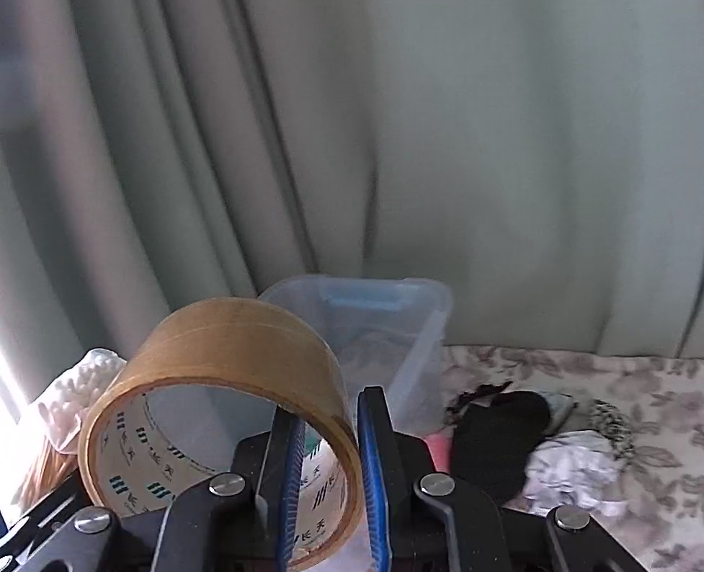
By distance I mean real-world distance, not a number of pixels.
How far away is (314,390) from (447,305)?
0.293 metres

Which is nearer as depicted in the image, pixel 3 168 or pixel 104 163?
pixel 3 168

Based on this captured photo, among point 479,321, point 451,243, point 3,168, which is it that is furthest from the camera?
point 479,321

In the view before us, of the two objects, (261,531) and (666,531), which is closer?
(261,531)

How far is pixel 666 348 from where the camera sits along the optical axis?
420 millimetres

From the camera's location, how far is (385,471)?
0.289 feet

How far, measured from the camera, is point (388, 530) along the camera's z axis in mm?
74

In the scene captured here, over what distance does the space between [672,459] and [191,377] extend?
45.5 cm

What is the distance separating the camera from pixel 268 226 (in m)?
0.516

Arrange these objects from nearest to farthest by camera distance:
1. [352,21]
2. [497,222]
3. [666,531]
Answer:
1. [666,531]
2. [352,21]
3. [497,222]

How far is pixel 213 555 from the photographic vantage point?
0.061 metres

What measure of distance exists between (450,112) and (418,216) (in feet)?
0.419

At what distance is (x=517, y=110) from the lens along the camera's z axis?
35.3 centimetres

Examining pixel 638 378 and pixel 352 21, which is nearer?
pixel 352 21

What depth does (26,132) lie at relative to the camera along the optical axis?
9.63 inches

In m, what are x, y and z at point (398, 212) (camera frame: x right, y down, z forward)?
(0.052, -0.080, 0.480)

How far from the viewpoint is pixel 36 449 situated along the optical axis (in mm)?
135

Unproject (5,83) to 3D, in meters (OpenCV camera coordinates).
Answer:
(-0.243, -0.144, 0.218)

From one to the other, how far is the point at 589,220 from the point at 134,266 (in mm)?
418

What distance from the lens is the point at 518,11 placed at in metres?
0.300

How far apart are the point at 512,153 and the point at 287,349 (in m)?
0.343

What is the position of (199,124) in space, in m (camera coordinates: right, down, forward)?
(-0.164, -0.177, 0.442)

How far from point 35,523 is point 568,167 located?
44.8cm
